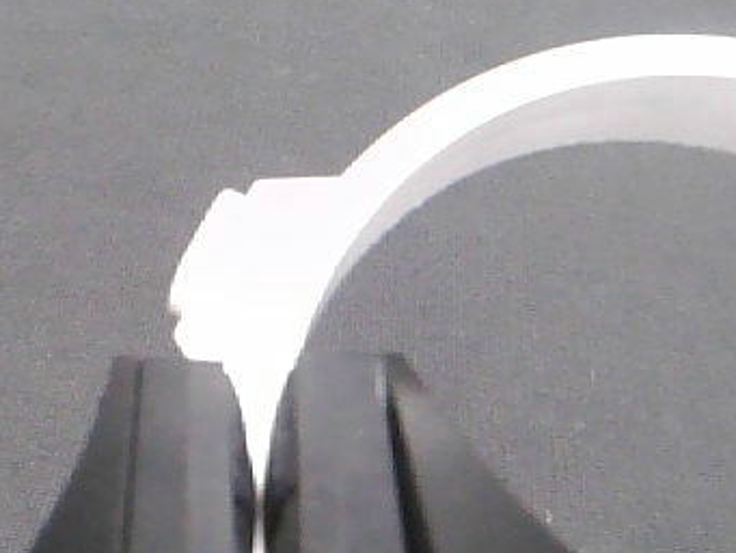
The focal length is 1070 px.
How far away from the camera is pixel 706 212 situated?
568 millimetres

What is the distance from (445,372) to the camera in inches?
18.48

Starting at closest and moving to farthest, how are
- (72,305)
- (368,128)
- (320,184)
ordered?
(320,184), (72,305), (368,128)

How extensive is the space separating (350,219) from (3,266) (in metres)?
0.354

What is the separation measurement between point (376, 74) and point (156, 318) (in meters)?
0.219

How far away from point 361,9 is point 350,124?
11.0 centimetres

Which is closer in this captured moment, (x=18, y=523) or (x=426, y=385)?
(x=18, y=523)

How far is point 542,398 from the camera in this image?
47.0 cm

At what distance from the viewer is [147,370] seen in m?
0.108

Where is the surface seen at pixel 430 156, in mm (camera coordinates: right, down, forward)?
(9, -17, 150)

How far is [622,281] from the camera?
52.5 cm

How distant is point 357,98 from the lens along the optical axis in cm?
58.7

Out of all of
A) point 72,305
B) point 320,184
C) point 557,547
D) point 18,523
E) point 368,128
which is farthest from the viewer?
point 368,128

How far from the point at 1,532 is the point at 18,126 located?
0.223 m

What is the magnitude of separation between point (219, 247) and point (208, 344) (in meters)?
0.022

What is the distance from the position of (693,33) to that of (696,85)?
0.562 meters

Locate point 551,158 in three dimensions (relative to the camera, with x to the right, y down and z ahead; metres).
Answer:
(0.096, -0.062, 0.574)

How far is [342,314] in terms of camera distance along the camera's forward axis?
1.577 feet

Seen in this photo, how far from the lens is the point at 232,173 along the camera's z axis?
1.737 ft

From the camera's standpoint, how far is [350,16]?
2.102ft

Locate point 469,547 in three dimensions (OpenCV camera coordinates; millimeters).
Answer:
(8, 21, 87)

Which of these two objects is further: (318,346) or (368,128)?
(368,128)

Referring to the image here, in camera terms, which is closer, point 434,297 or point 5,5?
point 434,297
